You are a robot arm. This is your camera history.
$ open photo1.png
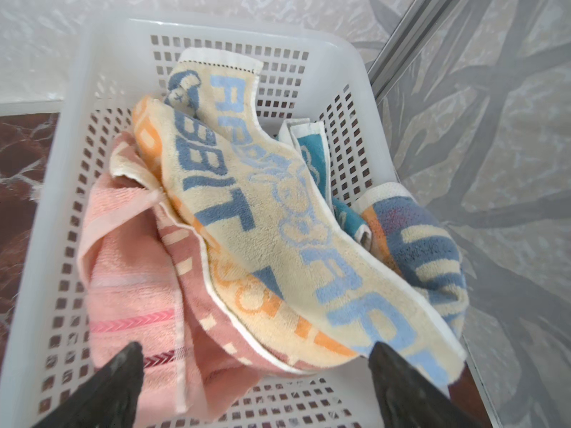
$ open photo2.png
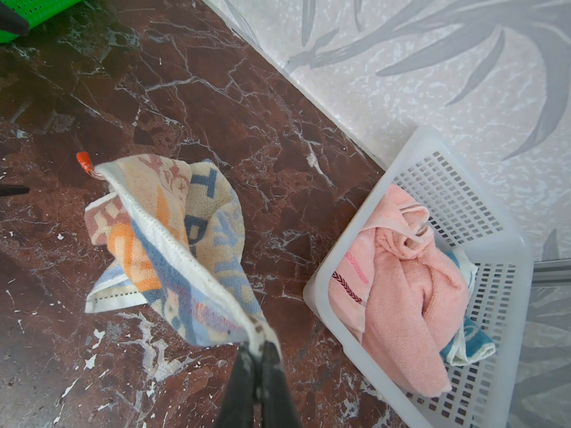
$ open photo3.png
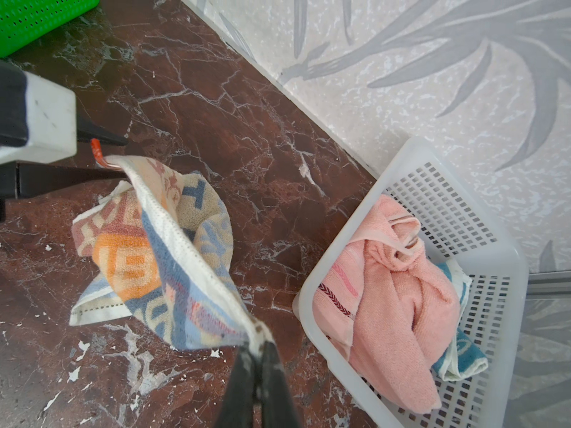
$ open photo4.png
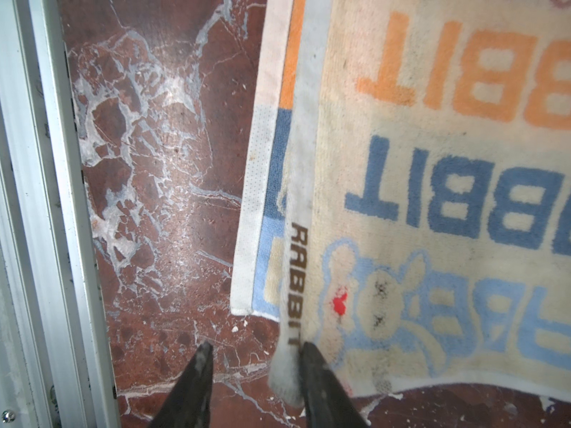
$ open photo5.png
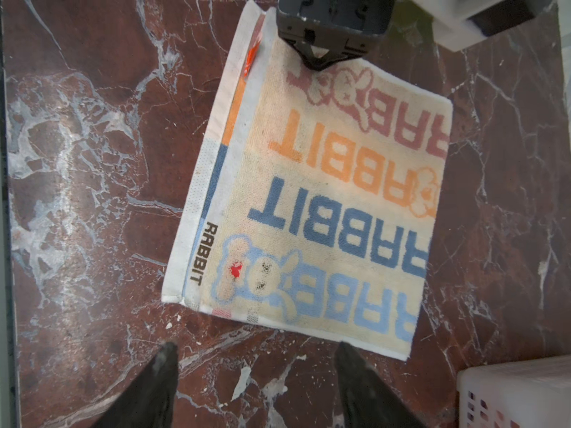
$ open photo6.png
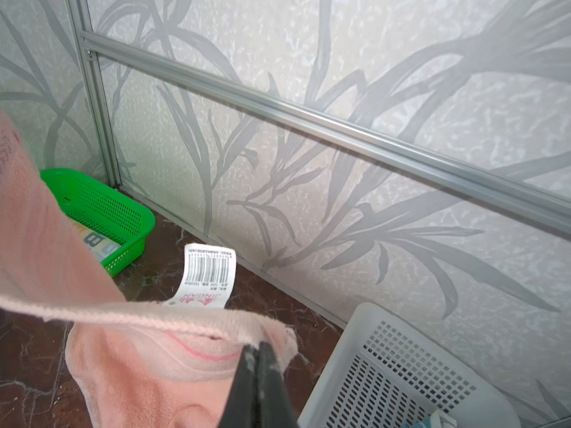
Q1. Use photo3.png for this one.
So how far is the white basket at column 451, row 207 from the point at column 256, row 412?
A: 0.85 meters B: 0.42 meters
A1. B

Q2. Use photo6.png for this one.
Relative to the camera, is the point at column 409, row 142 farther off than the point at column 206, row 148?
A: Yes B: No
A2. B

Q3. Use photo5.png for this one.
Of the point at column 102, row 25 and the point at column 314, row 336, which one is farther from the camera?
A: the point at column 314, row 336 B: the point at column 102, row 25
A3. A

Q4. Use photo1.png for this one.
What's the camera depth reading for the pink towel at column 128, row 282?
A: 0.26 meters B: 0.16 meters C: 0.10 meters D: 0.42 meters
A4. B

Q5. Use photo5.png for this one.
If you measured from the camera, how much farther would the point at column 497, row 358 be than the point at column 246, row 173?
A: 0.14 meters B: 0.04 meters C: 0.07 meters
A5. A

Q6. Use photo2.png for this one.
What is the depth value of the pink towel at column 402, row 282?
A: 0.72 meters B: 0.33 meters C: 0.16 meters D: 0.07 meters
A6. B

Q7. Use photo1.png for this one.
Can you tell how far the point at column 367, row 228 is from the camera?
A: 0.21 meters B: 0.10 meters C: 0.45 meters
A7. A

